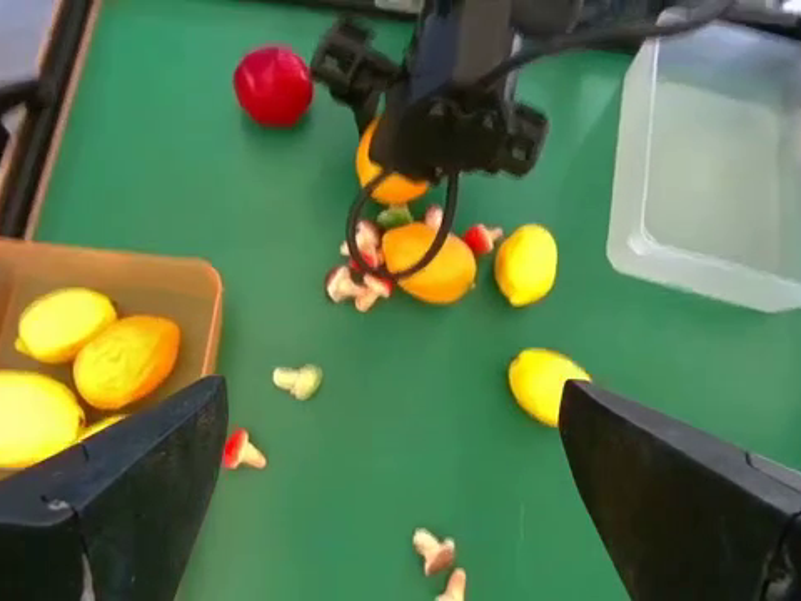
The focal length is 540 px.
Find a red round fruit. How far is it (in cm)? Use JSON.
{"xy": [271, 84], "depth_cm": 45.7}
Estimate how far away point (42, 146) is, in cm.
46.9
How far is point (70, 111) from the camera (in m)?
0.49
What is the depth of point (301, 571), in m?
0.39
